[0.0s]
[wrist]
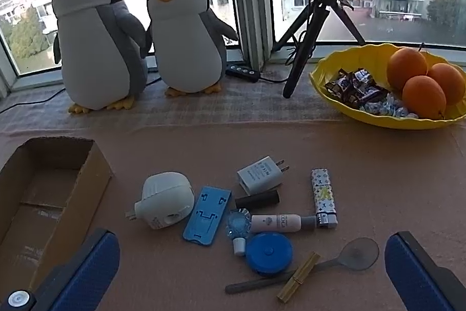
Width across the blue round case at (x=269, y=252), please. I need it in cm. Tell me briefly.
About 5.0 centimetres across.
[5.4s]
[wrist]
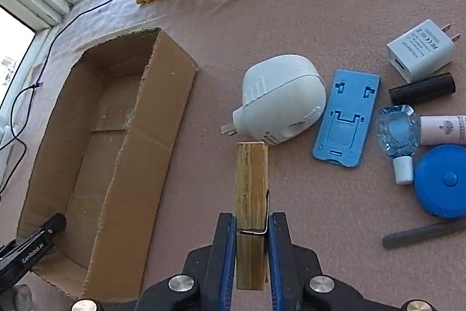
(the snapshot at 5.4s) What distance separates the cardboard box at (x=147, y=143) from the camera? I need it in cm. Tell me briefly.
Roughly 26.3 centimetres from the viewpoint.
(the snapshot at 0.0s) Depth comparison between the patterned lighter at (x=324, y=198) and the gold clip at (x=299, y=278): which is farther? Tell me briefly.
Looks like the patterned lighter.
